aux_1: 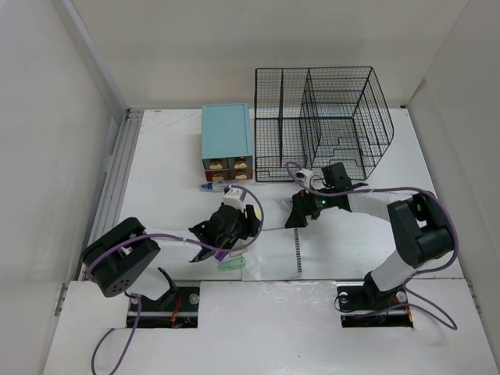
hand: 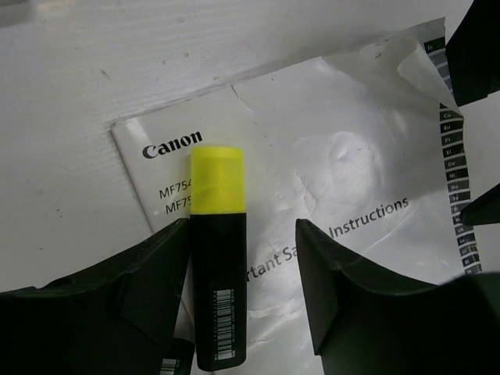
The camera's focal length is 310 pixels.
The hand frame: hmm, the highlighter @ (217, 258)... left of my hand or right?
left
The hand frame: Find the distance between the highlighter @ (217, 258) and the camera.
~14.3 cm
